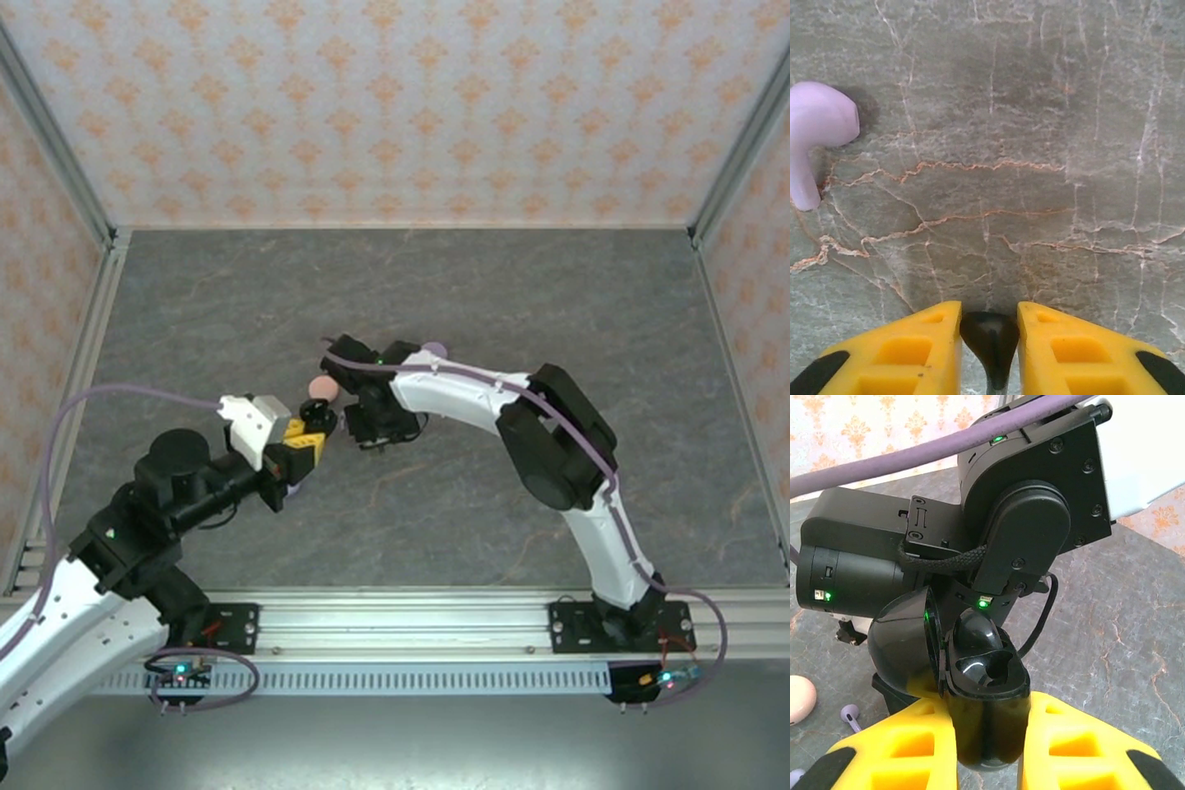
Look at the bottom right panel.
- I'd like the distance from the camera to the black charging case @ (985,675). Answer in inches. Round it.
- Roughly 3 inches.
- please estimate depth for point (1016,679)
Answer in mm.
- That's 75 millimetres.
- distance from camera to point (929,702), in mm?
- The depth is 78 millimetres.
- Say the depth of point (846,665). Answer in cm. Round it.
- 35 centimetres.
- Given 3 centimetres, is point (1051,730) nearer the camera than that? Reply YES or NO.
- NO
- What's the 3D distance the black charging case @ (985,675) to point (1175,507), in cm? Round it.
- I get 75 centimetres.
